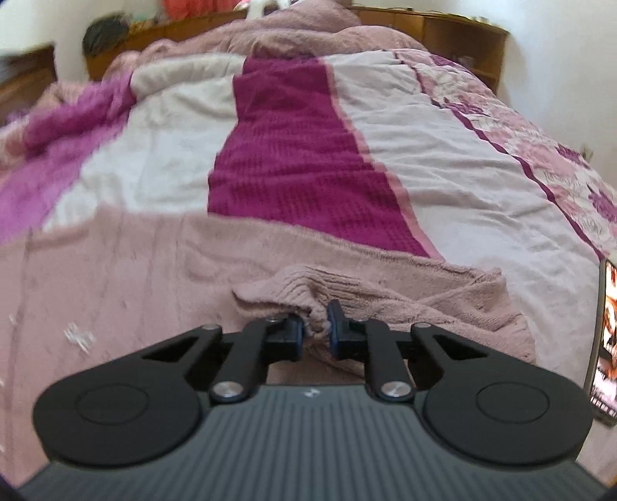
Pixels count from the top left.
**Tell me how far into the scene the headboard at (443, 27) sits, measured from the camera. Give it in mm. A rough figure will do.**
1471 mm.

